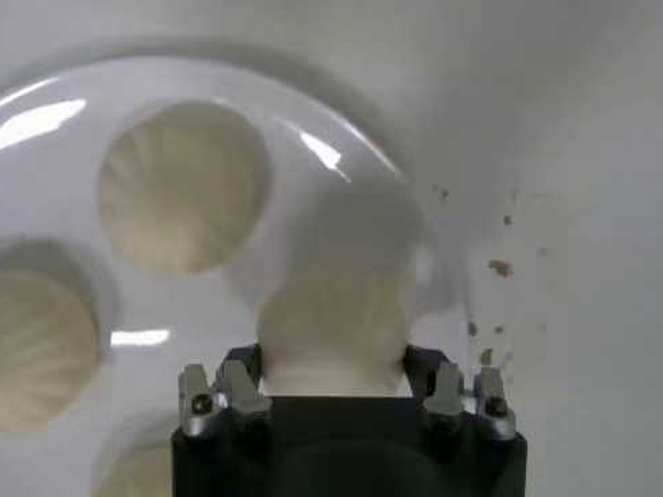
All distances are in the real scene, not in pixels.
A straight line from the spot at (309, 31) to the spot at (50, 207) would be 7.5 inches long.
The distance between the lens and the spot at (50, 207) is 10.1 inches.
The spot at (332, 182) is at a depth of 10.7 inches.
